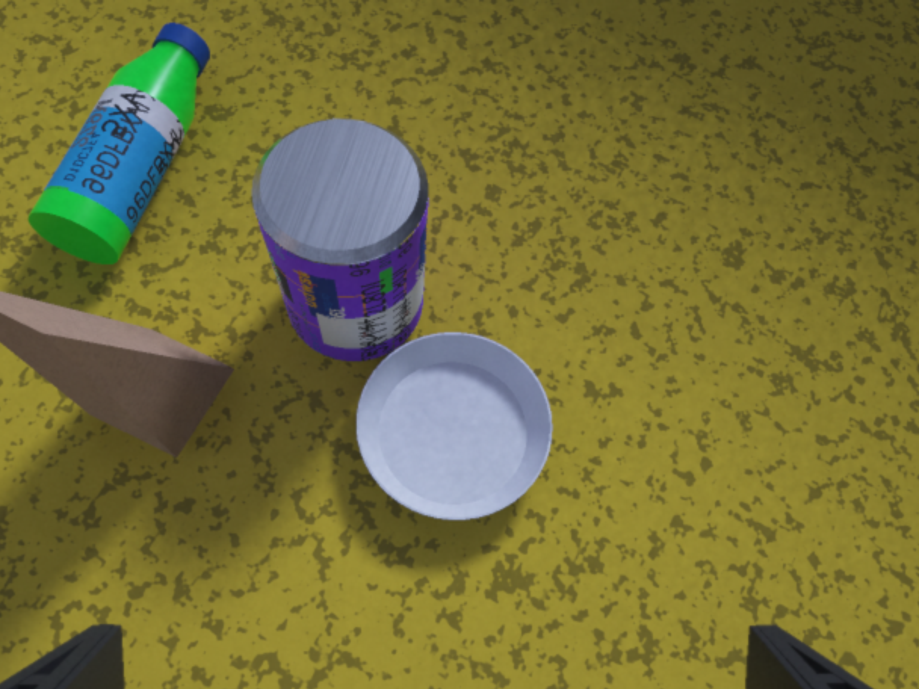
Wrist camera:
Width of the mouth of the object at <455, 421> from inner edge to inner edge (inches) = 4
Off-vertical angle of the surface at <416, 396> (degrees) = 90
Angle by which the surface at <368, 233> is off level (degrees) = 0
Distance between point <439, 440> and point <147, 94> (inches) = 10
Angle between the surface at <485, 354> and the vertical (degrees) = 32
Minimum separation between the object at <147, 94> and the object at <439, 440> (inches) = 6
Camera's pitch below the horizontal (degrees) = 66
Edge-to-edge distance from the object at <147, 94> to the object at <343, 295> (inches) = 3
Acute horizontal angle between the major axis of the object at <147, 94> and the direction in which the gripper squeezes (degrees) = 75
